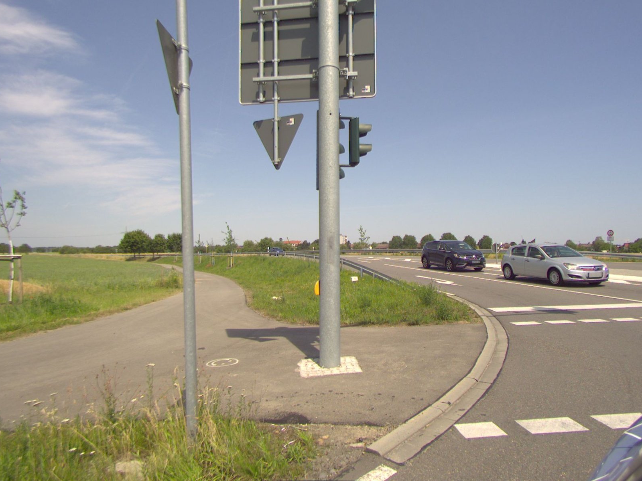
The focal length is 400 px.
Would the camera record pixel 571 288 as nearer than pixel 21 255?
Yes

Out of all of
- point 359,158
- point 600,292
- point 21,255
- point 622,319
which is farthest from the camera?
point 21,255

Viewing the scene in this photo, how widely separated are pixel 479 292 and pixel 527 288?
2.00 m

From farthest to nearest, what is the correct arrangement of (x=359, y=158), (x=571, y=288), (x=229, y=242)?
(x=229, y=242) > (x=571, y=288) > (x=359, y=158)

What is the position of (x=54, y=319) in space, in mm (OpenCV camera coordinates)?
(-6678, 1911, 9954)

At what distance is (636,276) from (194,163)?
17.9 meters

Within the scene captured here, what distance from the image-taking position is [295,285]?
20.6 m

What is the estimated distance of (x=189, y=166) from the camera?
9.17 feet

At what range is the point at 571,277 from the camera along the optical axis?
13.4 metres

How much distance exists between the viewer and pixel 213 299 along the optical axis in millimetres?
14331

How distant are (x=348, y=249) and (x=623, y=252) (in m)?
35.6

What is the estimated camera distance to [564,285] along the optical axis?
13.8 m

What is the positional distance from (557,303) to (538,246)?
5.98 metres

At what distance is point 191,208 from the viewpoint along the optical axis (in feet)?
9.07

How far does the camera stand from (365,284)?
15.2 m

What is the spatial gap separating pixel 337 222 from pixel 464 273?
15891 millimetres

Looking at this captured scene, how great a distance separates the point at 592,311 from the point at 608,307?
72 cm

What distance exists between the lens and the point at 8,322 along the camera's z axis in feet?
29.5

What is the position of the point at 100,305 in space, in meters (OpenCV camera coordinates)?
(-7.07, 2.01, 12.72)

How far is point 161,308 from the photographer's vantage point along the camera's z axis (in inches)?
470

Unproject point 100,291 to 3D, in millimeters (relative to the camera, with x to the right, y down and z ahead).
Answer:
(-11022, 2465, 19848)

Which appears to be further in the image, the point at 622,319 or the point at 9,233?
the point at 9,233

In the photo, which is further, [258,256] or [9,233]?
[258,256]
